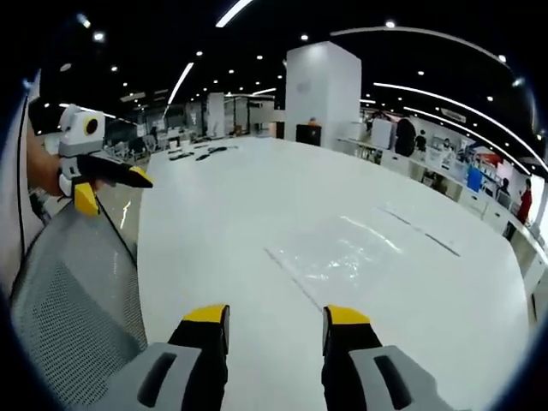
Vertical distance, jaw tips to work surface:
9 cm
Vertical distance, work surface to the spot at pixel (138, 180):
14 cm
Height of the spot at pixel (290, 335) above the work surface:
0 cm
